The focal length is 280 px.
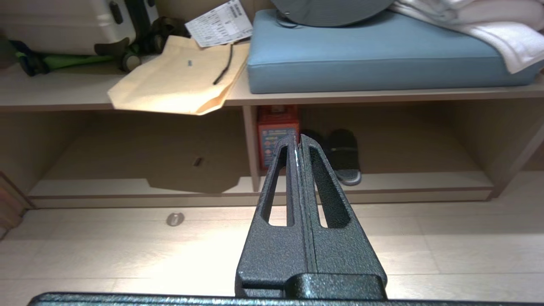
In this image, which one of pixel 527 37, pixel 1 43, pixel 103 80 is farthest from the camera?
pixel 1 43

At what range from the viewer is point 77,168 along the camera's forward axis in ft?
3.36

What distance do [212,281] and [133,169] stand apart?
521mm

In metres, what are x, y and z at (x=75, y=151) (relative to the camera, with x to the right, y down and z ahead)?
(-0.795, -0.015, 1.096)

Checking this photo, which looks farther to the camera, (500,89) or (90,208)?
(90,208)

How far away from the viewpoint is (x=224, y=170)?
39.33 inches

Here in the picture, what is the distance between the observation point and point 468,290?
73.9 centimetres

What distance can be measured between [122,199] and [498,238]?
1.22 metres

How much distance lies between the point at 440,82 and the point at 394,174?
0.37m

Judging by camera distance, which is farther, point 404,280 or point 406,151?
point 406,151

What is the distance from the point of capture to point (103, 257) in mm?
839

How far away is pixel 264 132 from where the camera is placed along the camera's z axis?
0.89m

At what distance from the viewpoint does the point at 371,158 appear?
1.02 metres

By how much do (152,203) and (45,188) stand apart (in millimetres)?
386

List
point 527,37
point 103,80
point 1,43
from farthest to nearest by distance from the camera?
point 1,43 → point 103,80 → point 527,37

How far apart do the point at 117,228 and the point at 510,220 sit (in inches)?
50.64

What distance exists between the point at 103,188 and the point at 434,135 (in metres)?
1.26

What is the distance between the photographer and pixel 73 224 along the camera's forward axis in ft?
3.05

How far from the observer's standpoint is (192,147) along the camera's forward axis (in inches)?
43.03

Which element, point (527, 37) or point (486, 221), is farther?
point (486, 221)

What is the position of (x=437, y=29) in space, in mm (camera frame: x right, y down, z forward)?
(433, -332, 730)

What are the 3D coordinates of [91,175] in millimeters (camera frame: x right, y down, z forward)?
(-664, 76, 997)

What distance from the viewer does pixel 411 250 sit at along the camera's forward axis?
828 millimetres
